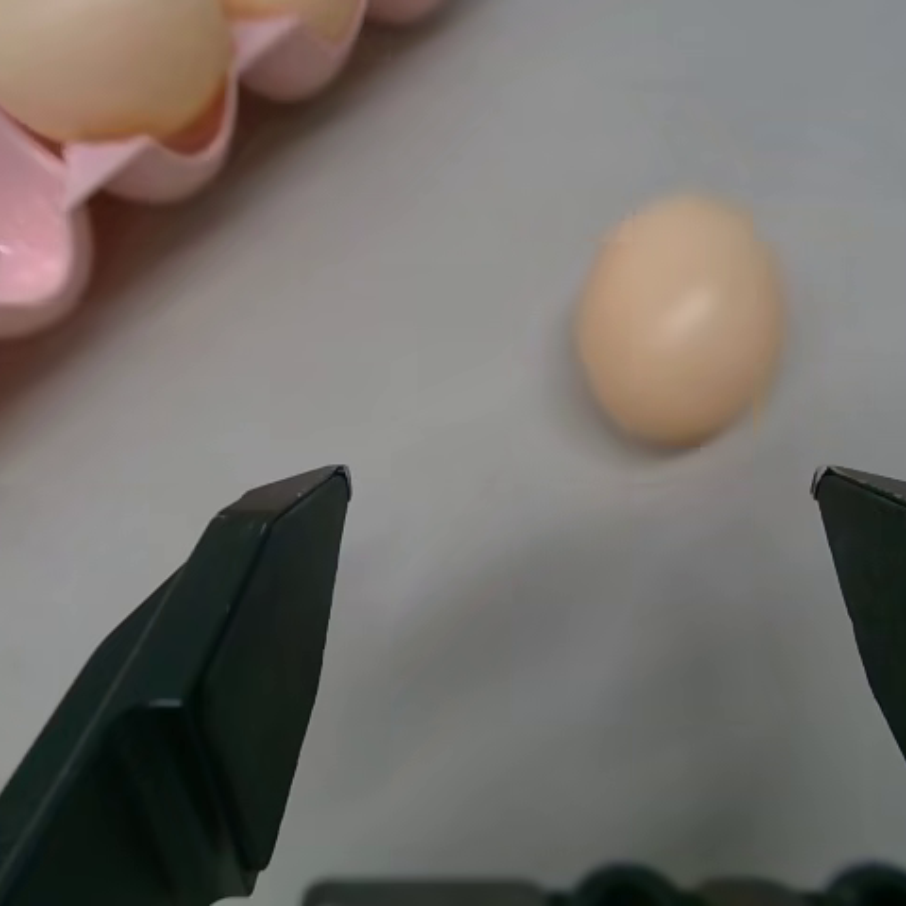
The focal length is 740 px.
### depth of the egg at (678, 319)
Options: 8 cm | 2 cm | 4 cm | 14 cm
14 cm

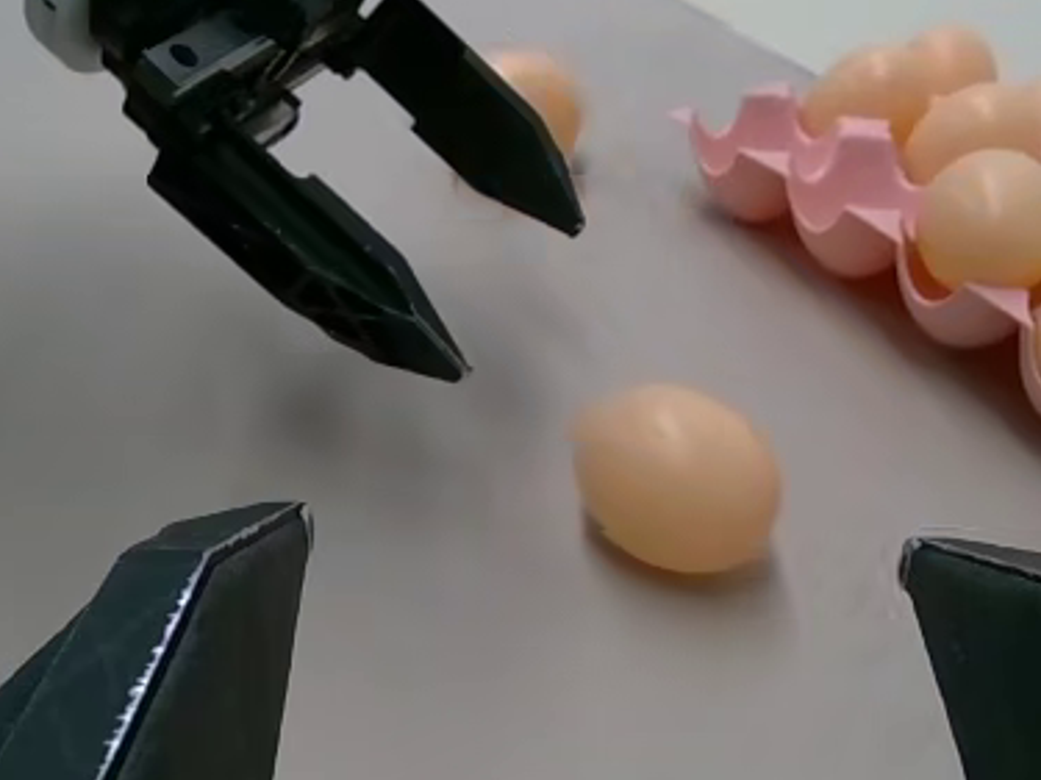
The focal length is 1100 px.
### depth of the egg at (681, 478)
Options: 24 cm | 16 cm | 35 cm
24 cm

